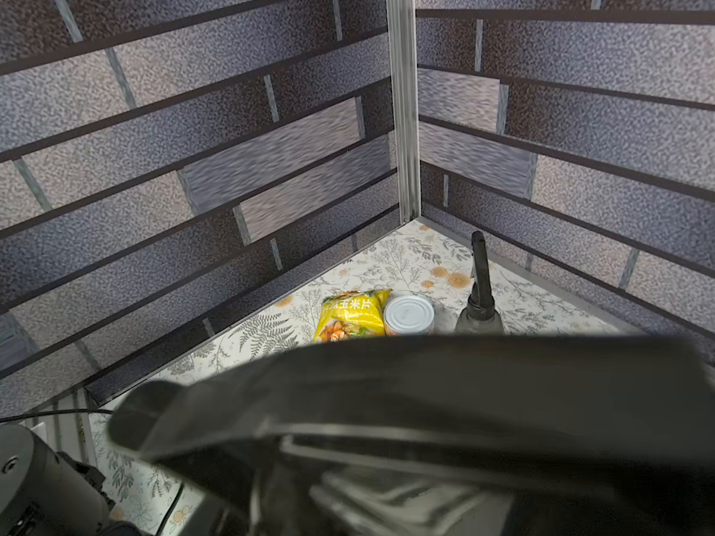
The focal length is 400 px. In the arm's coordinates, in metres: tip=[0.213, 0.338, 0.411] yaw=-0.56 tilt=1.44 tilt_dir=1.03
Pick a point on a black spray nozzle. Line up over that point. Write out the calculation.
Black spray nozzle: pixel (479, 307)
Spot straight below the gripper: (334, 485)
Offset right in the image: about 0.133 m
Offset up in the image: about 0.300 m
Image right, in the arm's axes = (cos(yaw), sin(yaw)) = (cos(-0.56), sin(-0.56)) = (0.847, -0.531)
Image up, in the arm's axes = (-sin(yaw), cos(yaw)) = (0.531, 0.847)
Move = offset right * image right + offset up * image up = 0.133 * (0.847, -0.531) + 0.300 * (0.531, 0.847) = (0.272, 0.183) m
New position = tip + move = (0.213, 0.338) + (0.272, 0.183) = (0.485, 0.521) m
Length of the move = sqrt(0.272^2 + 0.183^2) = 0.328 m
Lined up before moving (within 0.02 m)? 0.328 >= 0.02, so no
